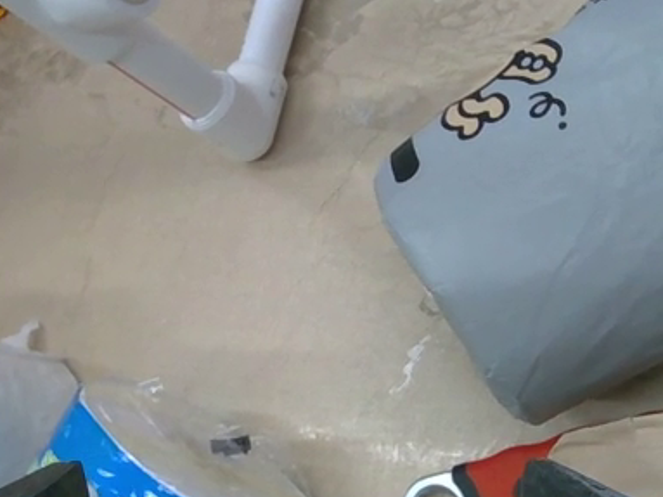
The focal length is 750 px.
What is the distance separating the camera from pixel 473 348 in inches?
9.04

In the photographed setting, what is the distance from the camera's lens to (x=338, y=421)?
0.335 meters

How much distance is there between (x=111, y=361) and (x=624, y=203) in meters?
0.301

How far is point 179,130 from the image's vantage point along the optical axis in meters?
0.454

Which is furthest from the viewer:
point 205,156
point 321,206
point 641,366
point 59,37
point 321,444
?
point 205,156

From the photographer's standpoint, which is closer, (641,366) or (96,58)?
(641,366)

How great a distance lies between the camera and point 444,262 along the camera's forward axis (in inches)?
8.94

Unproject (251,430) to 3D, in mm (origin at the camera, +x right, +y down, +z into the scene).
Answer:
(-39, 87, 357)

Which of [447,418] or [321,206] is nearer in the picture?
[447,418]

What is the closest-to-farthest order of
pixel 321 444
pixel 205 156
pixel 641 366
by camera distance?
1. pixel 641 366
2. pixel 321 444
3. pixel 205 156

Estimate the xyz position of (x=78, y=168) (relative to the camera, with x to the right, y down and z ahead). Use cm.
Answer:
(-16.7, -5.2, 49.1)

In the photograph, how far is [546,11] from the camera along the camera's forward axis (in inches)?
13.99

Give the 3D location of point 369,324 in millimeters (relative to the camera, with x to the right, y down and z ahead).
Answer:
(17, 35, 344)

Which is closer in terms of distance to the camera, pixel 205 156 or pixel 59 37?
pixel 59 37

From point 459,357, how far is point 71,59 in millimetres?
372

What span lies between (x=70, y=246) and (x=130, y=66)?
0.183m

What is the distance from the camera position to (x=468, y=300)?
0.224 m

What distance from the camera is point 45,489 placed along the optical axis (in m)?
0.117

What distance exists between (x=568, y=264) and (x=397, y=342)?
131 millimetres

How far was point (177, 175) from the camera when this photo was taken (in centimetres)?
44.1

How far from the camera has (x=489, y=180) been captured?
227 mm

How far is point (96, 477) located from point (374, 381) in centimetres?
13.1

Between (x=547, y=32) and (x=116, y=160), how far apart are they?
0.883ft
